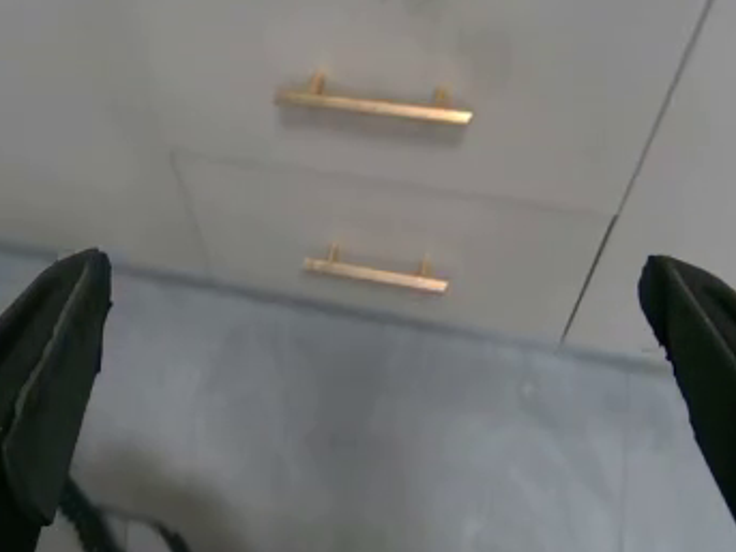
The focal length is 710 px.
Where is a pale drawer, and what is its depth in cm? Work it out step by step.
Position in the image: (511, 250)
Endpoints: (196, 221), (582, 280)
Size in the image = √((582 - 196)² + (280 - 221)²) = 390 px
True size ≈ 39.9 cm
Distance = focal length × true size / size in the image = 710 × 39.9 / 390 = 72.6 cm
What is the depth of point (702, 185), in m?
0.543
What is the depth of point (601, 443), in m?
0.788
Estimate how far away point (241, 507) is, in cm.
80.6
